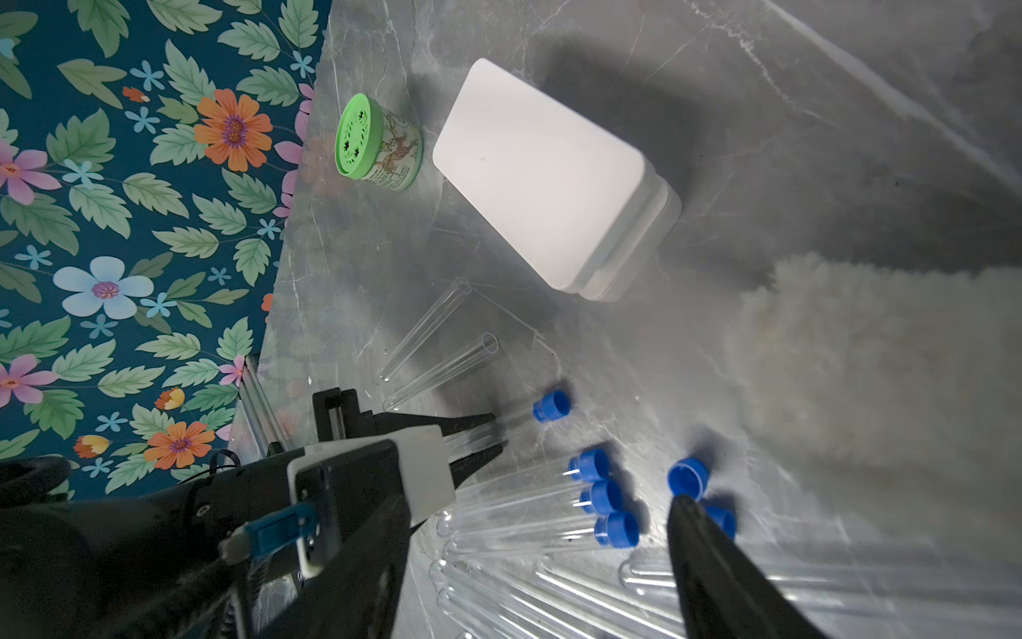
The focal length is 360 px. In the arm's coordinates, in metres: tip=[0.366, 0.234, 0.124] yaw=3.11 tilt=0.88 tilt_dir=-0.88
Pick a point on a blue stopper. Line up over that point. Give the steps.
Blue stopper: at (551, 407)
Going straight down, the gripper lands at: (666, 449)
Offset right in the image ~ -0.064 m
Offset up in the image ~ 0.016 m
Image right, in the arm's axes = (cos(yaw), sin(yaw)) = (cos(3.11), sin(3.11)) = (-1.000, 0.032)
Image up, in the arm's axes = (-sin(yaw), cos(yaw)) = (-0.032, -1.000)
Move = offset right * image right + offset up * image up = -0.064 * (-1.000, 0.032) + 0.016 * (-0.032, -1.000) = (0.063, -0.018) m
New position = tip + move = (0.366, 0.234) + (0.063, -0.018) = (0.429, 0.216) m
Length of the move = sqrt(0.063**2 + (-0.018)**2) = 0.066 m
Already lined up (within 0.02 m)? 0.066 >= 0.02, so no
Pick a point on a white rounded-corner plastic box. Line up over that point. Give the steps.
White rounded-corner plastic box: at (569, 191)
Going straight down, the gripper lands at: (666, 449)
Offset right in the image ~ -0.020 m
Offset up in the image ~ 0.111 m
Image right, in the arm's axes = (cos(yaw), sin(yaw)) = (cos(3.11), sin(3.11)) = (-1.000, 0.032)
Image up, in the arm's axes = (-sin(yaw), cos(yaw)) = (-0.032, -1.000)
Move = offset right * image right + offset up * image up = -0.020 * (-1.000, 0.032) + 0.111 * (-0.032, -1.000) = (0.016, -0.112) m
New position = tip + move = (0.366, 0.234) + (0.016, -0.112) = (0.382, 0.122) m
Length of the move = sqrt(0.016**2 + (-0.112)**2) = 0.113 m
Already lined up (within 0.02 m)? 0.113 >= 0.02, so no
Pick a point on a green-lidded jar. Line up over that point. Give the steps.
Green-lidded jar: at (378, 152)
Going straight down, the gripper lands at: (666, 449)
Offset right in the image ~ -0.217 m
Offset up in the image ~ 0.207 m
Image right, in the arm's axes = (cos(yaw), sin(yaw)) = (cos(3.11), sin(3.11)) = (-1.000, 0.032)
Image up, in the arm's axes = (-sin(yaw), cos(yaw)) = (-0.032, -1.000)
Move = offset right * image right + offset up * image up = -0.217 * (-1.000, 0.032) + 0.207 * (-0.032, -1.000) = (0.210, -0.214) m
New position = tip + move = (0.366, 0.234) + (0.210, -0.214) = (0.576, 0.020) m
Length of the move = sqrt(0.210**2 + (-0.214)**2) = 0.300 m
Already lined up (within 0.02 m)? 0.300 >= 0.02, so no
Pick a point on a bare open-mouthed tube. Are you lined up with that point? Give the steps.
Bare open-mouthed tube: at (459, 289)
Going straight down, the gripper lands at: (666, 449)
Offset right in the image ~ -0.158 m
Offset up in the image ~ 0.096 m
Image right, in the arm's axes = (cos(yaw), sin(yaw)) = (cos(3.11), sin(3.11)) = (-1.000, 0.032)
Image up, in the arm's axes = (-sin(yaw), cos(yaw)) = (-0.032, -1.000)
Move = offset right * image right + offset up * image up = -0.158 * (-1.000, 0.032) + 0.096 * (-0.032, -1.000) = (0.155, -0.101) m
New position = tip + move = (0.366, 0.234) + (0.155, -0.101) = (0.521, 0.133) m
Length of the move = sqrt(0.155**2 + (-0.101)**2) = 0.185 m
Lined up (within 0.02 m)? 0.185 >= 0.02, so no
